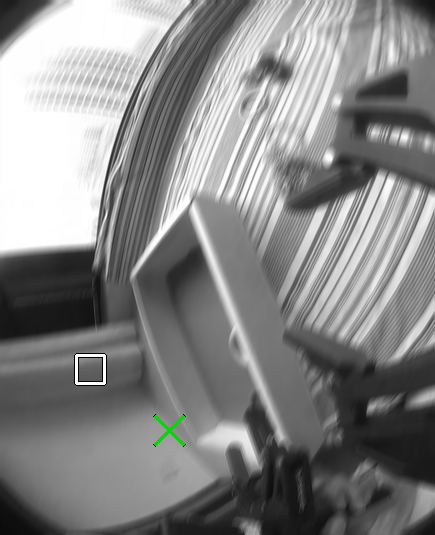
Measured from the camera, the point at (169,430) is 73.9 cm away.
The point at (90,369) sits 65.3 cm from the camera.
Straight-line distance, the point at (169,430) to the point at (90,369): 46.5 cm.
